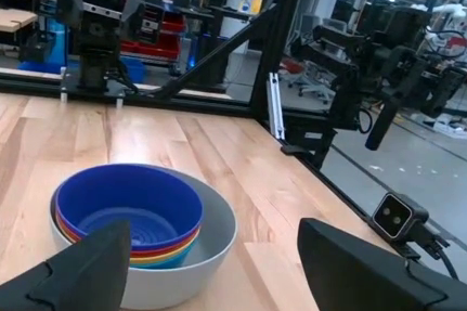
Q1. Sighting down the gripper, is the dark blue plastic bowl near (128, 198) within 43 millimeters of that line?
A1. no

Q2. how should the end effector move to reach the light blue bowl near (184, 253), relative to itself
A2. 11 millimeters left, 97 millimeters down and 143 millimeters forward

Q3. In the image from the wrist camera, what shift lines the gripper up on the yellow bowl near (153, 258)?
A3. 33 millimeters left and 88 millimeters down

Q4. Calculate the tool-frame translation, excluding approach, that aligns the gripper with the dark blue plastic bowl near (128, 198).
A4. 66 millimeters left and 82 millimeters down

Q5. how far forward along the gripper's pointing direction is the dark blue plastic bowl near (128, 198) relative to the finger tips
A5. roughly 215 millimeters

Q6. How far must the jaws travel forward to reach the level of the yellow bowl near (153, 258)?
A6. roughly 121 millimeters

